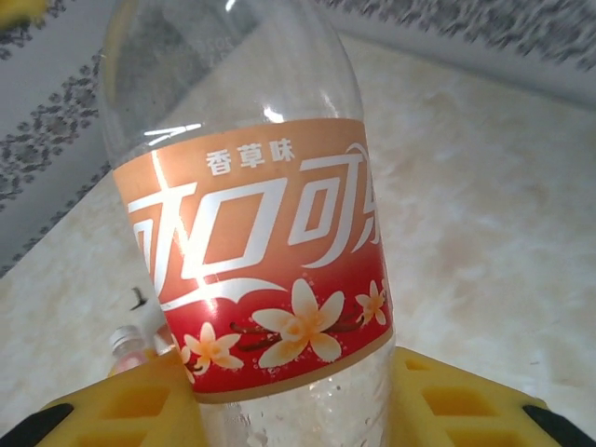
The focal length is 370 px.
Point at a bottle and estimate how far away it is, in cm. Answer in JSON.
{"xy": [230, 104], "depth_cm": 6.7}
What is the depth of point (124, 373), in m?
0.074
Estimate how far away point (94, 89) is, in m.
0.565
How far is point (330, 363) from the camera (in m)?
0.068
